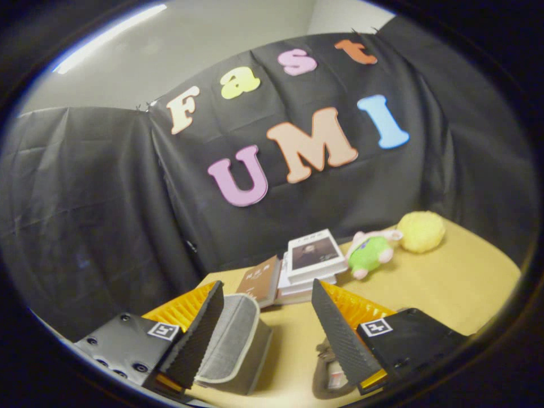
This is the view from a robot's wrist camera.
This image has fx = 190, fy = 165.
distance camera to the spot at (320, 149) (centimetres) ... 80.5
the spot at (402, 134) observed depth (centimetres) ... 66.6
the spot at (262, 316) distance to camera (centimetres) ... 44.4
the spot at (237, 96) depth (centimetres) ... 83.8
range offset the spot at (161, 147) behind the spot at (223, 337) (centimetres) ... 80.6
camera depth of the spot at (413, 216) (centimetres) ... 52.8
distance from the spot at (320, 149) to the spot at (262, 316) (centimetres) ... 79.4
